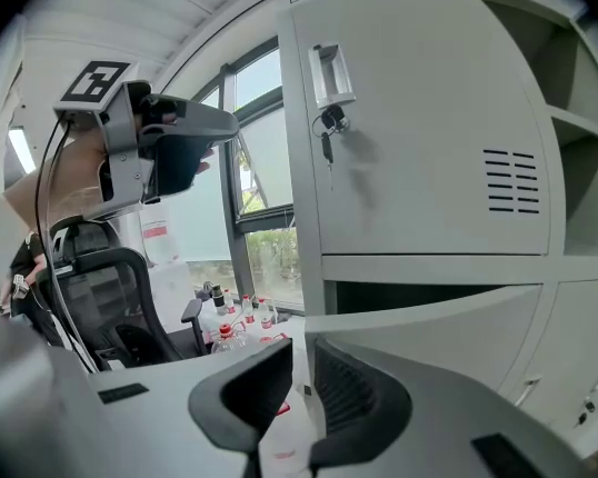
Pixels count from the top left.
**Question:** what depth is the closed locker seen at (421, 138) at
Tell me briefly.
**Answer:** About 12.5 cm from the camera.

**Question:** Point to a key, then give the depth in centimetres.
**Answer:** (331, 127), 15.1 cm

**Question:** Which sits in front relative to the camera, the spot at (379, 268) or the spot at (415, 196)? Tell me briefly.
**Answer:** Should be the spot at (415, 196).

